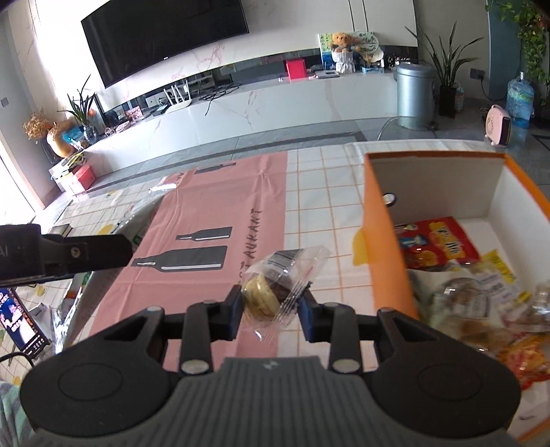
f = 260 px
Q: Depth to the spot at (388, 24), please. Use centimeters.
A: Around 121.1 cm.
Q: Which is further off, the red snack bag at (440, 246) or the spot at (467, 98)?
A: The spot at (467, 98) is further.
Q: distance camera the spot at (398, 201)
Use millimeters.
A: Maybe 300 mm.
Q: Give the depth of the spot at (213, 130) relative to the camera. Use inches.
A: It's roughly 64.7 in from the lens.
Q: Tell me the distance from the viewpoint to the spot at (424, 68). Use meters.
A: Looks like 1.098 m.
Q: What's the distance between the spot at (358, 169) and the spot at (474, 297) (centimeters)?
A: Straight line: 31.9 cm.
